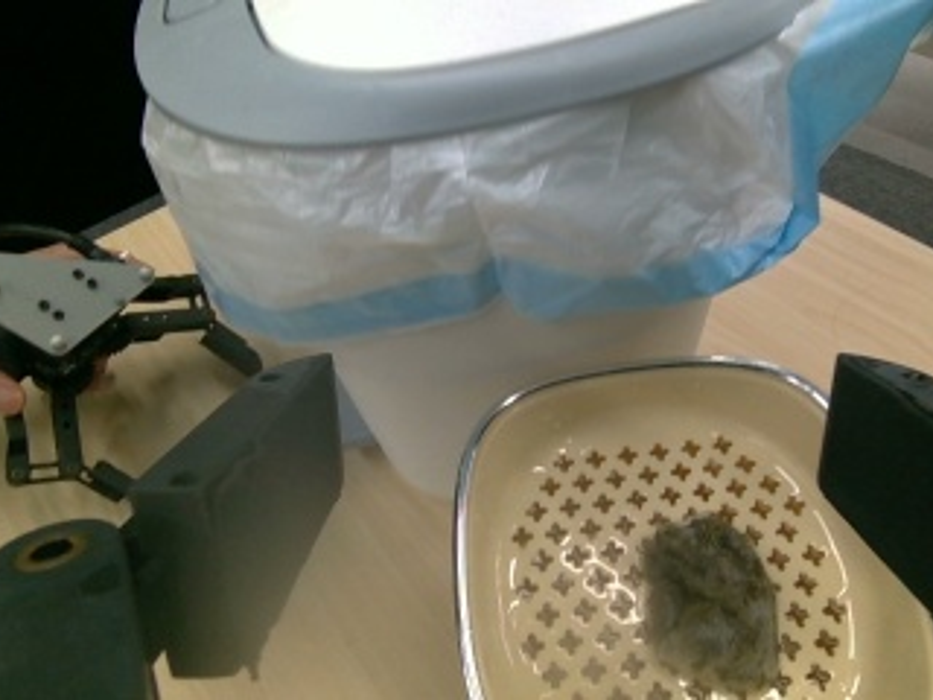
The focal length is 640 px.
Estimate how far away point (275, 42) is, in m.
0.17
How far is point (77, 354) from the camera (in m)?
0.33
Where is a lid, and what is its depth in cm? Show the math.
Location: (272, 71)
Edges: (141, 72), (692, 72)
Span in pixels = 692 - 141 = 551 px
Real span ≈ 14.6 cm
Depth = focal length · real span / span in pixels = 640 · 14.6 / 551 = 17.0 cm
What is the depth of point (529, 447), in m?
0.24
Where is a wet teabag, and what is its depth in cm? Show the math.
Location: (712, 616)
Edges: (644, 607), (775, 601)
Span in pixels = √((775 - 644)² + (607 - 601)²) = 131 px
Real span ≈ 4.2 cm
Depth = focal length · real span / span in pixels = 640 · 4.2 / 131 = 20.5 cm
